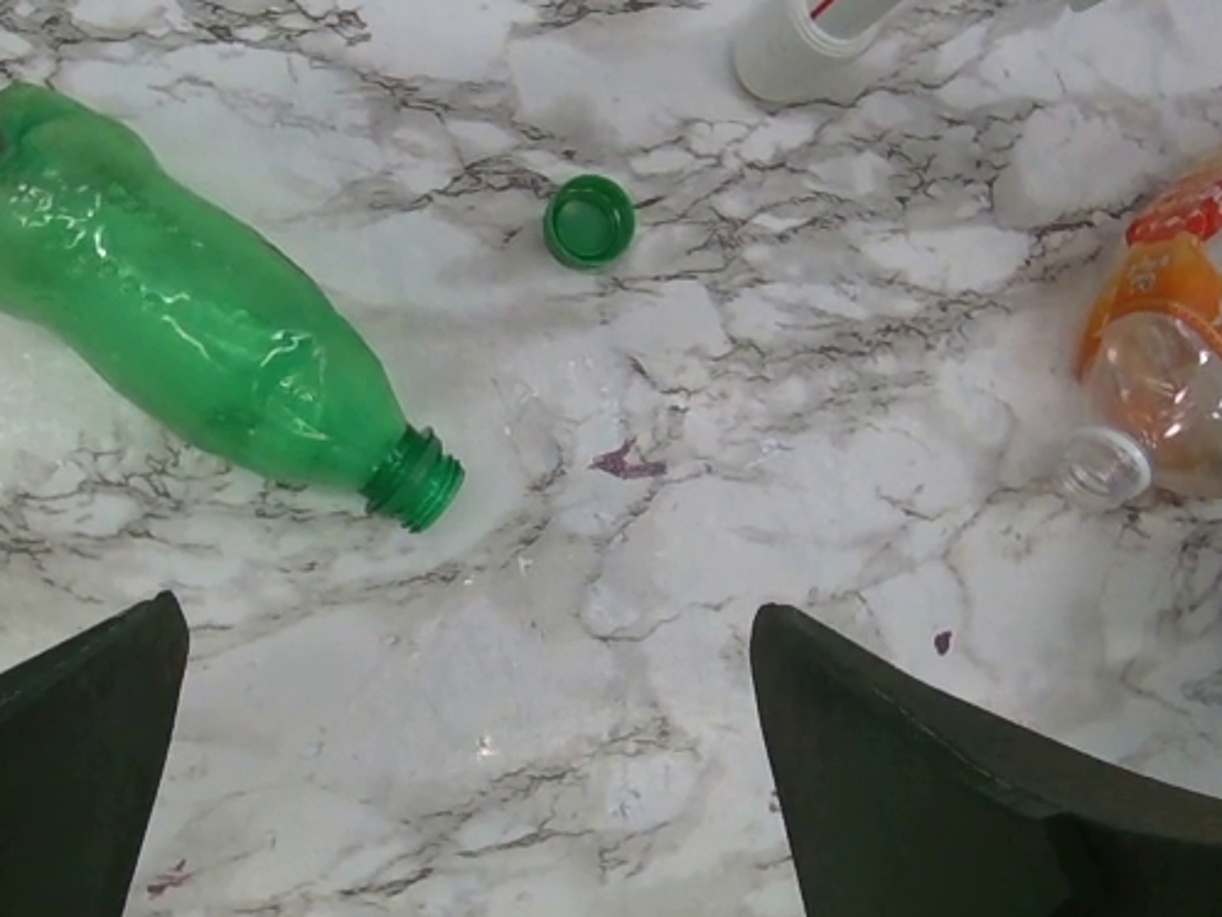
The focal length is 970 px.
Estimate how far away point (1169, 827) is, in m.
0.064
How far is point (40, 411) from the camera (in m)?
0.295
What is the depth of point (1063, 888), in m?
0.068
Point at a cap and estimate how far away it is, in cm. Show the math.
Position in the image: (591, 220)
Endpoints: (555, 257), (622, 189)
Apparent size = √((622 - 555)² + (257 - 189)²) = 95 px
Actual size ≈ 3.3 cm
Distance = focal length · actual size / apparent size = 970 · 3.3 / 95 = 33.7 cm
